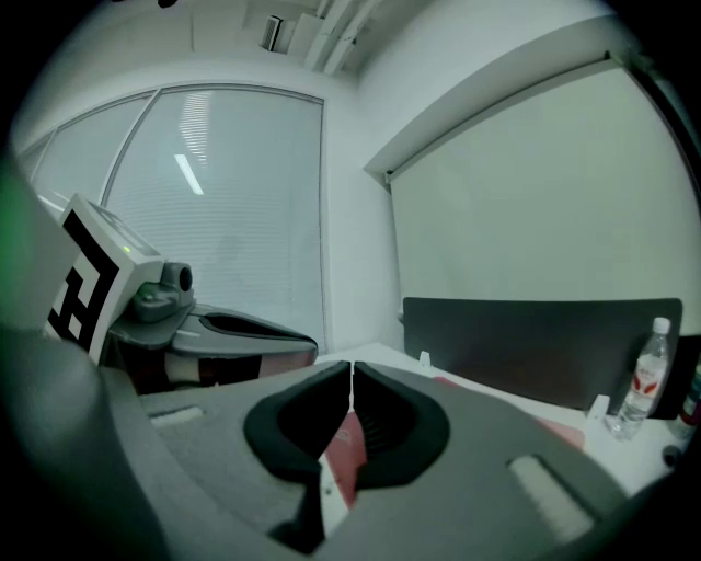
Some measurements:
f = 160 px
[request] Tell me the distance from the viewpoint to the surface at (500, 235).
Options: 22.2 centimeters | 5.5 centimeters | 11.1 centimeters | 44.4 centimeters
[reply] 44.4 centimeters
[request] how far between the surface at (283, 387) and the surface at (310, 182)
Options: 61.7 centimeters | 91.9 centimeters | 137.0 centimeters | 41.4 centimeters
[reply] 91.9 centimeters
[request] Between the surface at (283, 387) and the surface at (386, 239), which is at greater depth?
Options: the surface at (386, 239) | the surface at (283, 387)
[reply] the surface at (386, 239)
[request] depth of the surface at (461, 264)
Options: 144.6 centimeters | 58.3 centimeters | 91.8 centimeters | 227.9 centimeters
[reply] 58.3 centimeters
